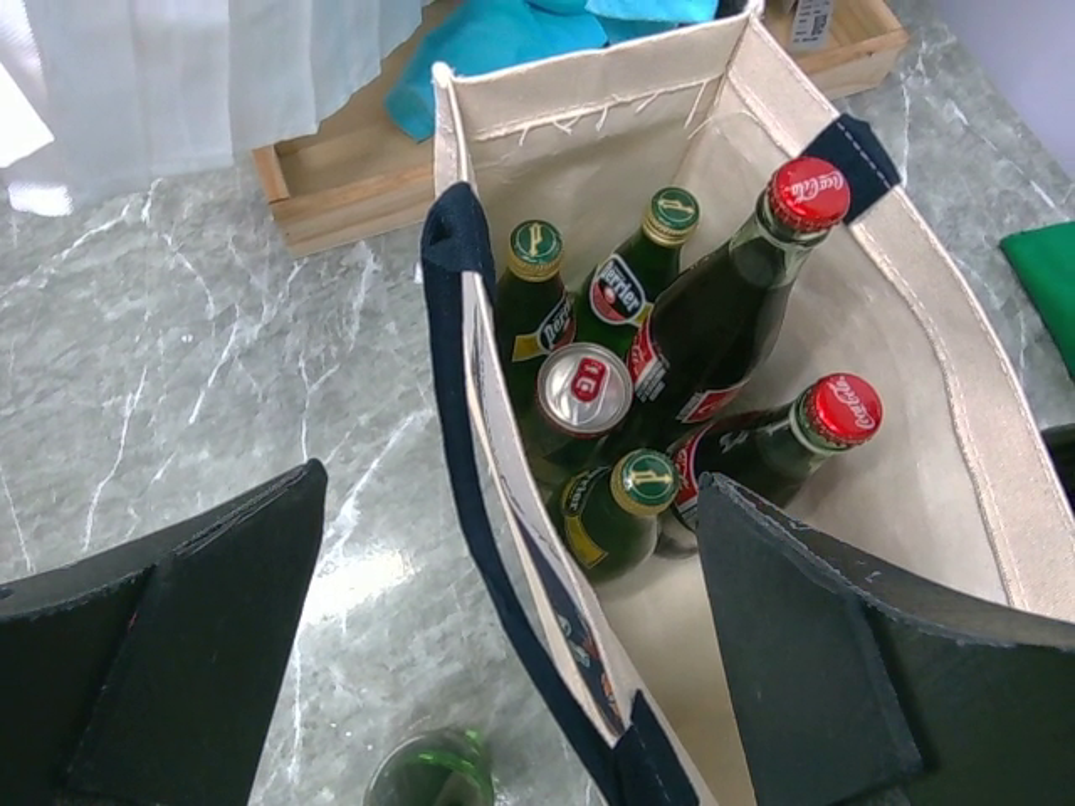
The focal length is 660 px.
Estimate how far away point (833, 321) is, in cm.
32.2
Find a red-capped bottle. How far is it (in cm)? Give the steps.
Location: (711, 328)
Opposite edges: (682, 274), (771, 348)
Span in the image = sqrt((771 - 682)^2 + (348 - 274)^2) = 116 px
Actual span: about 5.4 cm
Depth = focal length * actual span / span in the image = 660 * 5.4 / 116 = 30.7 cm
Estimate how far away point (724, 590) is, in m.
0.126
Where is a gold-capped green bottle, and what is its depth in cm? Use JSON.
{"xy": [531, 311], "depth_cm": 35.3}
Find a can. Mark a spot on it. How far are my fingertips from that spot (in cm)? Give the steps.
Where the fingertips would meet: at (509, 485), depth: about 14.9 cm
Can: at (583, 393), depth: about 35.1 cm
Ahead = object depth - fingertip depth = 35.1 - 14.9 = 20.2 cm
Right of the fingertips: about 3.2 cm
Down from the fingertips: about -2.5 cm
Total distance = sqrt(ahead^2 + right^2 + down^2) = sqrt(20.2^2 + 3.2^2 + (-2.5)^2) = 20.6 cm
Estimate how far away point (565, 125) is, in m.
0.289
